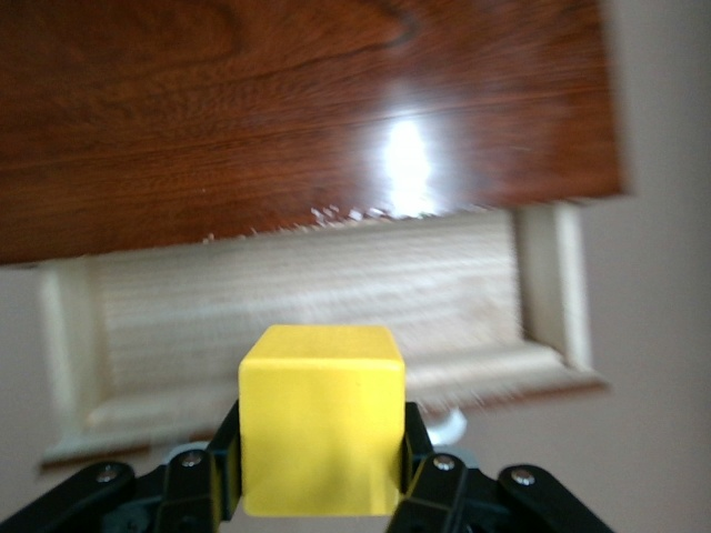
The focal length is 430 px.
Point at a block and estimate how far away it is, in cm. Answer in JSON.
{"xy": [322, 388], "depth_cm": 13.1}
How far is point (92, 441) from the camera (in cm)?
23.7
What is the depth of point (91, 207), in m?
0.211
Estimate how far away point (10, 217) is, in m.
0.208
